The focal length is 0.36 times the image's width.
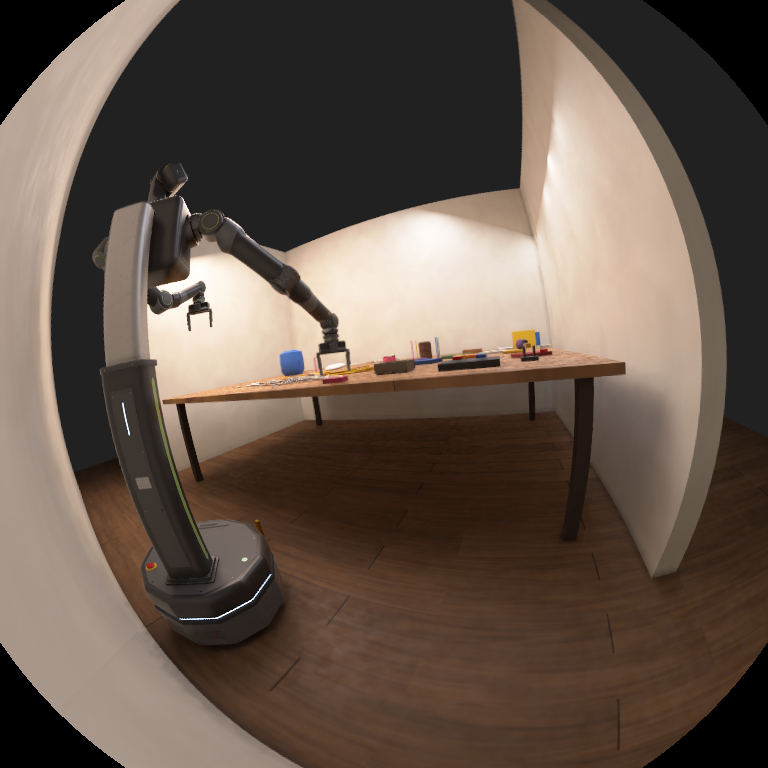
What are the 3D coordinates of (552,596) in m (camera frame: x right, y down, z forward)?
(0.563, 0.710, 0.618)

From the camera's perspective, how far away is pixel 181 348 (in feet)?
7.558

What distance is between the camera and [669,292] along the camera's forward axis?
0.496m

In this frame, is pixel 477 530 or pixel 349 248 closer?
pixel 477 530

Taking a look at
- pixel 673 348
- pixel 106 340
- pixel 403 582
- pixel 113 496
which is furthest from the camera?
pixel 113 496

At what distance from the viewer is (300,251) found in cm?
366.6

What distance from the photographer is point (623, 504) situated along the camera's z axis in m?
0.859

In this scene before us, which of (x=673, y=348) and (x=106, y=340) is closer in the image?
(x=106, y=340)

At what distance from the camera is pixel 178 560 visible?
0.534 metres

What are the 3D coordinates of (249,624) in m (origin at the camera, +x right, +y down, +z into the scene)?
(-0.421, 0.753, 0.569)

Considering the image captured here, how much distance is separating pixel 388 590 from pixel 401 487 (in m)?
0.849

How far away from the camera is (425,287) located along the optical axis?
10.059 feet

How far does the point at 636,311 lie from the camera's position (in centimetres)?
74.4

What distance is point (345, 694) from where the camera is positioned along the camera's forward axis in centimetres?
39.8

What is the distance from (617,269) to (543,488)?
1.189 meters

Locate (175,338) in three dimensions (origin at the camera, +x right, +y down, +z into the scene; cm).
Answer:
(-209.7, -45.8, 223.6)

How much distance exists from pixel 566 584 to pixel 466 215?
337.5cm

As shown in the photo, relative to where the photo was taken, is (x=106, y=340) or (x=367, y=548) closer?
(x=106, y=340)

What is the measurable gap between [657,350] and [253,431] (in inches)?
143.93

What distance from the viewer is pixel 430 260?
9.798 ft

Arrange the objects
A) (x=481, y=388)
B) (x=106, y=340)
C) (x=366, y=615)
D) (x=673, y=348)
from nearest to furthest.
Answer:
(x=106, y=340), (x=673, y=348), (x=366, y=615), (x=481, y=388)

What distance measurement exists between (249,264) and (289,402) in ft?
10.447

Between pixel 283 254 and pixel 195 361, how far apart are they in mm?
2215
